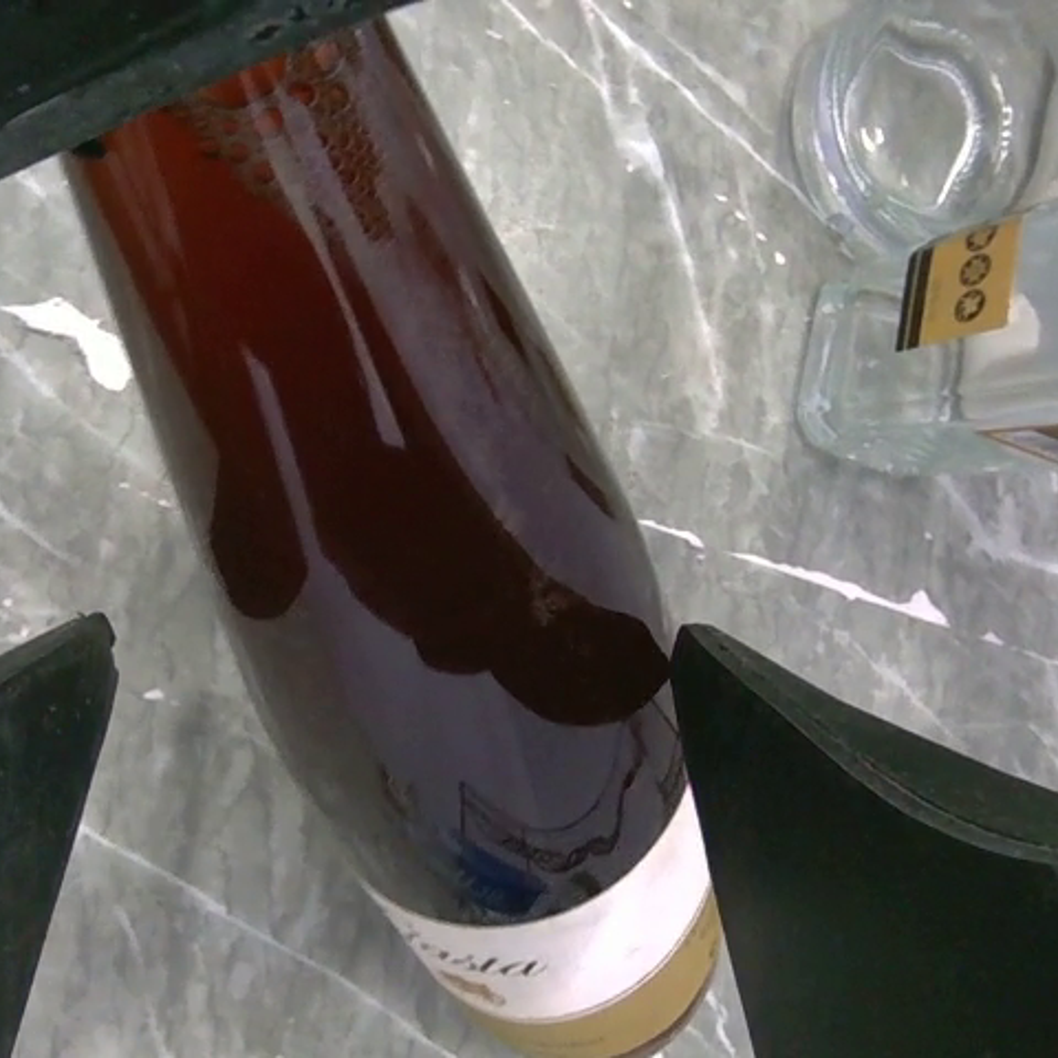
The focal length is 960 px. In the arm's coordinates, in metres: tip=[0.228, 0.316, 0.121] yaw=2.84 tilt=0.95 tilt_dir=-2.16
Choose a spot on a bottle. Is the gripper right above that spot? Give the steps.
Bottle: at (408, 516)
Spot straight below the gripper: (244, 603)
Error right in the image: about -0.011 m (measured parallel to the ground, though from here the point appears right of the landing spot)
Error up in the image: about 0.019 m
Image right, in the arm's axes = (cos(yaw), sin(yaw)) = (cos(2.84), sin(2.84)) = (-0.955, 0.297)
Image up, in the arm's axes = (-sin(yaw), cos(yaw)) = (-0.297, -0.955)
Move = error right * image right + error up * image up = -0.011 * (-0.955, 0.297) + 0.019 * (-0.297, -0.955) = (0.005, -0.021) m
New position = tip + move = (0.228, 0.316) + (0.005, -0.021) = (0.233, 0.295) m
Length of the move = sqrt(0.005^2 + (-0.021)^2) = 0.022 m
Lined up (within 0.02 m)? 0.022 >= 0.02, so no
